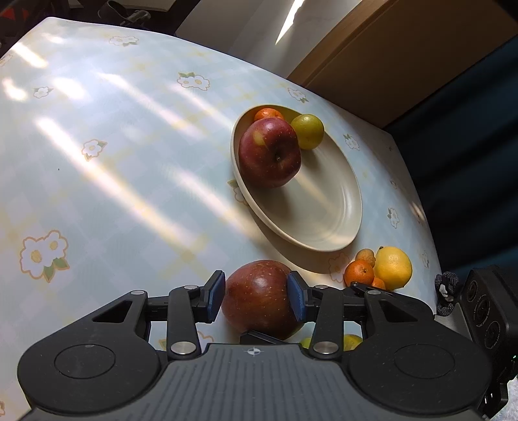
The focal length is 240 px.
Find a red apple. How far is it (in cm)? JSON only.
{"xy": [268, 152], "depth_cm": 20.3}
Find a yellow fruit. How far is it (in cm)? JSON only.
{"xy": [392, 266], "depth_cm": 27.4}
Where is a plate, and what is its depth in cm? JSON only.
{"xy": [315, 211], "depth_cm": 28.3}
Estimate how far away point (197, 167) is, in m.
0.224
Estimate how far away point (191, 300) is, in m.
0.098
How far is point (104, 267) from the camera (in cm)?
15.0
